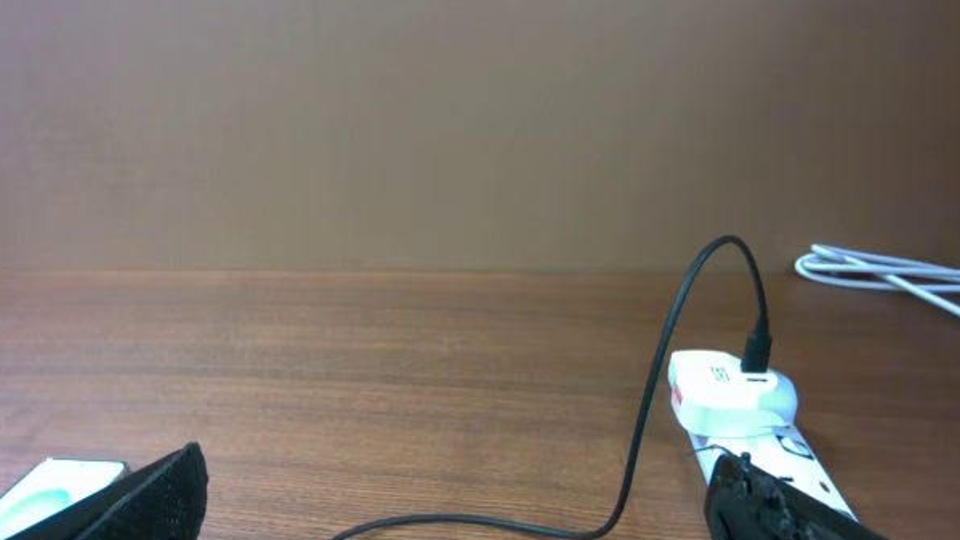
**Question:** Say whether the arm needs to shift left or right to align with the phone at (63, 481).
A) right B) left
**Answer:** B) left

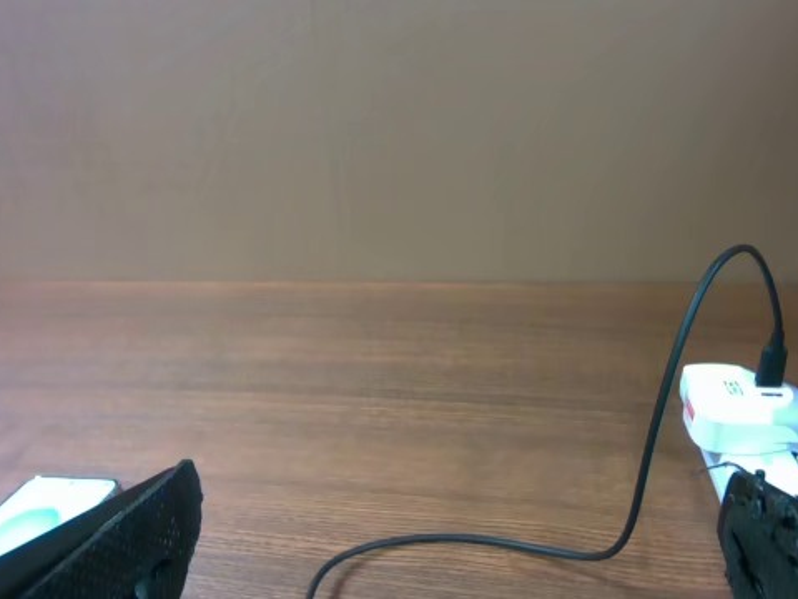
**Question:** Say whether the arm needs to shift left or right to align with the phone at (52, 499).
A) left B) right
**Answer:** A) left

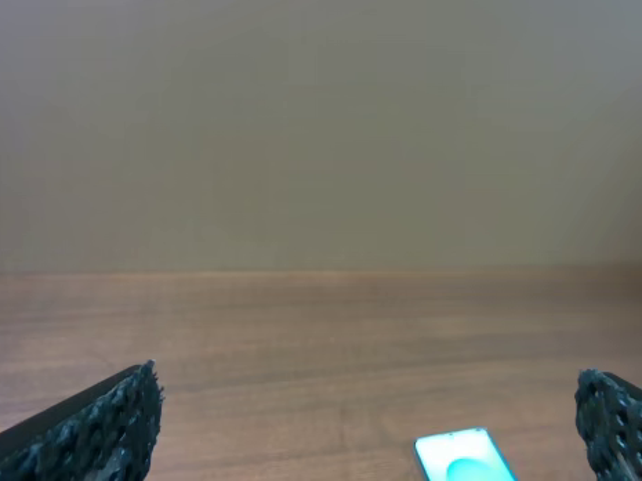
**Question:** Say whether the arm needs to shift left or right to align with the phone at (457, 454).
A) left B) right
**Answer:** B) right

